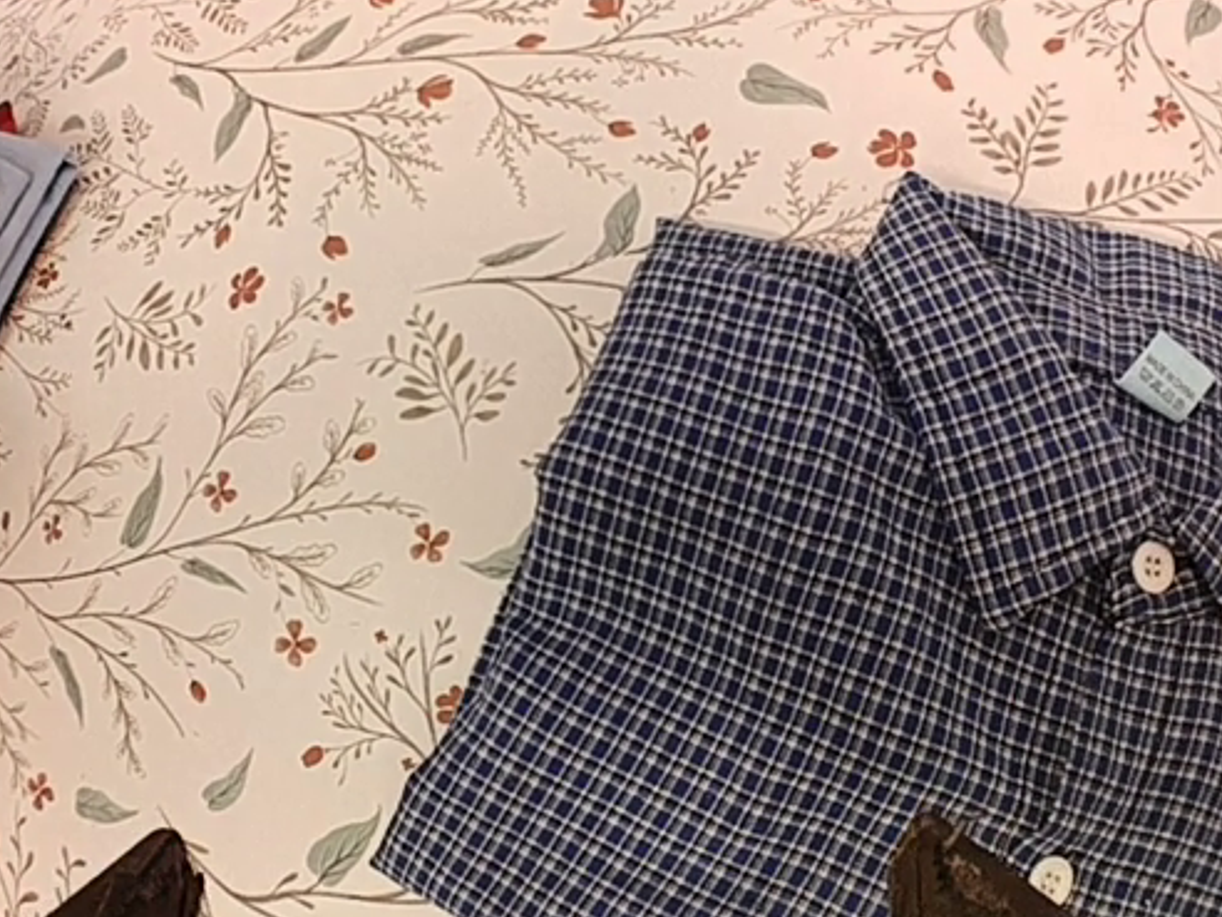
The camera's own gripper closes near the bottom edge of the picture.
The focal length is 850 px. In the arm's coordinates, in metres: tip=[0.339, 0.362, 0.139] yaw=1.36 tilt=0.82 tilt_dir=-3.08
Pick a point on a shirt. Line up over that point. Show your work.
Shirt: pixel (835, 592)
Where the gripper would land: (668, 804)
Error right in the picture ~ 0.042 m
Error up in the picture ~ 0.046 m
Picture right, in the arm's axes = (cos(yaw), sin(yaw)) = (cos(1.36), sin(1.36)) = (0.209, 0.978)
Picture up, in the arm's axes = (-sin(yaw), cos(yaw)) = (-0.978, 0.209)
Move = error right * picture right + error up * picture up = 0.042 * (0.209, 0.978) + 0.046 * (-0.978, 0.209) = (-0.036, 0.051) m
New position = tip + move = (0.339, 0.362) + (-0.036, 0.051) = (0.303, 0.413) m
Length of the move = sqrt((-0.036)**2 + 0.051**2) = 0.062 m
Lined up to begin with (within 0.02 m)? 0.062 >= 0.02, so no
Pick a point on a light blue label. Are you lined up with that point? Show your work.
Light blue label: pixel (1166, 376)
Where the gripper would land: (668, 804)
Error right in the picture ~ 0.136 m
Error up in the picture ~ 0.086 m
Picture right, in the arm's axes = (cos(yaw), sin(yaw)) = (cos(1.36), sin(1.36)) = (0.209, 0.978)
Picture up, in the arm's axes = (-sin(yaw), cos(yaw)) = (-0.978, 0.209)
Move = error right * picture right + error up * picture up = 0.136 * (0.209, 0.978) + 0.086 * (-0.978, 0.209) = (-0.056, 0.151) m
New position = tip + move = (0.339, 0.362) + (-0.056, 0.151) = (0.283, 0.513) m
Length of the move = sqrt((-0.056)**2 + 0.151**2) = 0.161 m
Lined up (within 0.02 m)? 0.161 >= 0.02, so no
